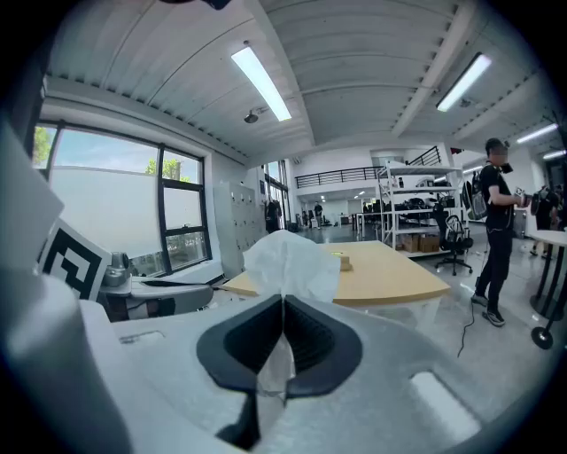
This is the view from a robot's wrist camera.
Input: What's the z-distance of the box @ (345, 263) from the camera? Use meters. Round it.
Output: 0.6 metres from the camera.
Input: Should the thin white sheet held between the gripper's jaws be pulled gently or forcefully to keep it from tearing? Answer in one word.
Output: Gently
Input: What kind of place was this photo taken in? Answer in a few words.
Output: A large indoor workshop or lab
Input: Is the spot at pixel (167, 166) nearer the camera than the spot at pixel (364, 163), or is it the reverse?
Output: Closer: the spot at pixel (167, 166)
Input: Say how far the spot at pixel (212, 137) is from the box @ (345, 263). Use meters. Round it.
Output: My estimate is 3.0 metres.
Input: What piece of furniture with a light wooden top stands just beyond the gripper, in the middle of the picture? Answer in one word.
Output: Table
